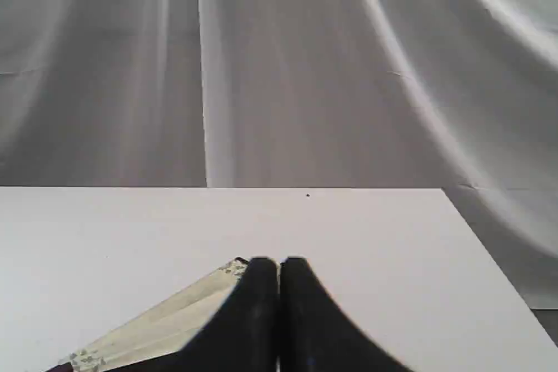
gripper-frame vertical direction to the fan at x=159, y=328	Down.
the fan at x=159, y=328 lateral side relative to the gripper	Left.
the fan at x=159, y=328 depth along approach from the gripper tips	0.254 m.
